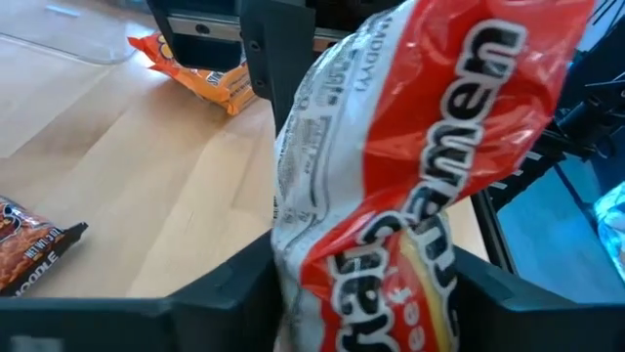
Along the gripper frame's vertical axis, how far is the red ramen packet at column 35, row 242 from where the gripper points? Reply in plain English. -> To line the gripper up with the red ramen packet at column 35, row 242 in its own frame, it must move 5.2 cm down.
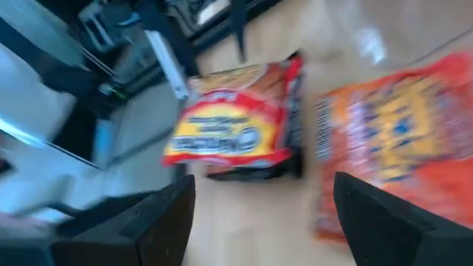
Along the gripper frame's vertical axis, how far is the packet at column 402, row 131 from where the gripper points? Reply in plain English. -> To line the gripper up with the packet at column 402, row 131 in its own frame, it must move 0.1 cm up.
